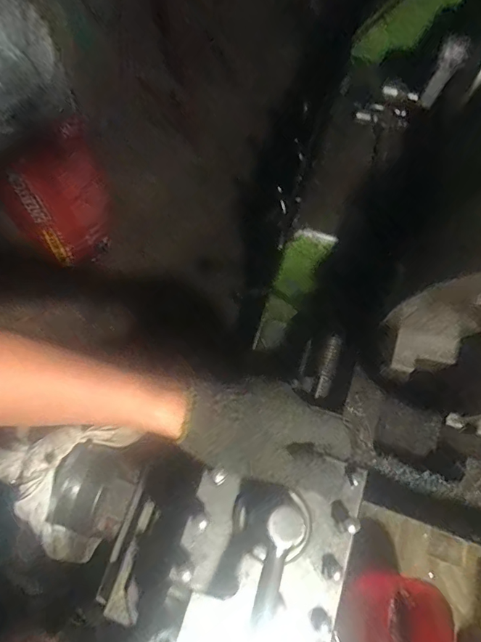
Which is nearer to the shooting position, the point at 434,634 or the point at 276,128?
the point at 434,634

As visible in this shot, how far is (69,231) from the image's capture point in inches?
59.70

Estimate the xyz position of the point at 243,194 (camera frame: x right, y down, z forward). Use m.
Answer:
(0.005, -0.556, 1.963)

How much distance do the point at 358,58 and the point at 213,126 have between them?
2.861 ft

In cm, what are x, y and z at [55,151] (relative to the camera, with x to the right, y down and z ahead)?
(-55.4, -50.5, 128.4)

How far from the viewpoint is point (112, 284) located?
6.019ft

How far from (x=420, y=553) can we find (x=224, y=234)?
1638 millimetres

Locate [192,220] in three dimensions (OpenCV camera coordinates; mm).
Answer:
(-211, -430, 1882)

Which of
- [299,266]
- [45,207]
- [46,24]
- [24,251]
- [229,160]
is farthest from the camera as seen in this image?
[229,160]

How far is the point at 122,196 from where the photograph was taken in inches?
62.81

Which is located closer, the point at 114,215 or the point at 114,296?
the point at 114,215

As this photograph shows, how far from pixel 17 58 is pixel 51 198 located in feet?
1.425

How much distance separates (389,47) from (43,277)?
1353 mm

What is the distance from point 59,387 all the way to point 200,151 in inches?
62.32

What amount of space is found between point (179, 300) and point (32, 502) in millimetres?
1550

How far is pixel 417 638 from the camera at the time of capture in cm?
42.2

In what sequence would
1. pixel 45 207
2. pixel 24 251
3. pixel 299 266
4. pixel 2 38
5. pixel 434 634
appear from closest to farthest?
pixel 434 634 < pixel 299 266 < pixel 2 38 < pixel 45 207 < pixel 24 251

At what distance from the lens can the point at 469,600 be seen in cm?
52.2

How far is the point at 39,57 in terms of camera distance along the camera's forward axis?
1099mm

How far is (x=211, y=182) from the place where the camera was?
185.5 cm

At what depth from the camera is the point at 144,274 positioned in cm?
189.1

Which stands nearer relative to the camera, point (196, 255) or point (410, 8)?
point (410, 8)

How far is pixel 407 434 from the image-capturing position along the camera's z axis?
0.908m
